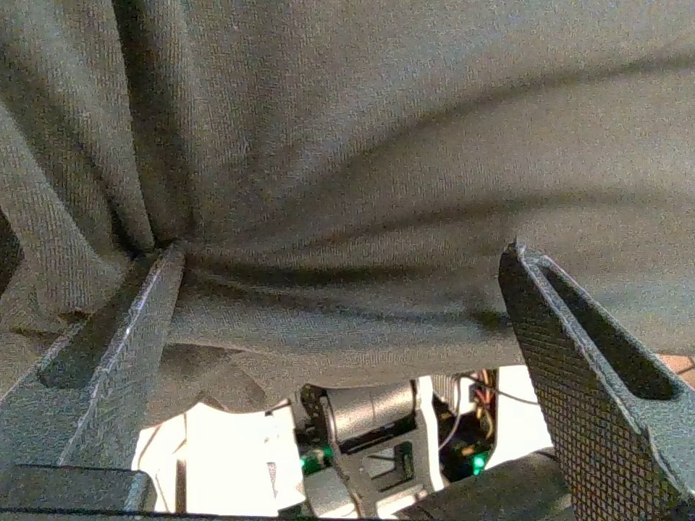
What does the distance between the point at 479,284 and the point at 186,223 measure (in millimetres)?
88

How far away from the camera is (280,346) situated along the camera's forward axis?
0.409 feet

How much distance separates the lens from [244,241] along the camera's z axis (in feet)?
0.406

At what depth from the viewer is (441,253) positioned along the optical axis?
0.466 feet

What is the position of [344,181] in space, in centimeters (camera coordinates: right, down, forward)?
(-0.1, -2.1, 12.4)

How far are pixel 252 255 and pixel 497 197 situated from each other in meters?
0.074

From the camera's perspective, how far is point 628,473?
0.076 metres

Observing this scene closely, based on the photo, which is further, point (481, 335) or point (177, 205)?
point (481, 335)

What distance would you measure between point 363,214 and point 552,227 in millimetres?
66

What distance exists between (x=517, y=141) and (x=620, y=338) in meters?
0.068

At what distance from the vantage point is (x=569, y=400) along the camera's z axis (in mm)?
94

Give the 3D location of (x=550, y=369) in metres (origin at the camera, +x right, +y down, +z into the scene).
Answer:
(0.043, 0.023, 0.103)

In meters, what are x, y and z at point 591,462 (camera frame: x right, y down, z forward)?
(0.043, 0.036, 0.086)

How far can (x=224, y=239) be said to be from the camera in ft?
0.402

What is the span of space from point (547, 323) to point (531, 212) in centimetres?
5.4

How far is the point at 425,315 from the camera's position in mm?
140

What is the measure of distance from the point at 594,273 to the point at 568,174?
3.9 cm

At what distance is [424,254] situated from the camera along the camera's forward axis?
0.458 feet

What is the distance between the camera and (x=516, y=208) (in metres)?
0.147

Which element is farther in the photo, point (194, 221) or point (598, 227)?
point (598, 227)
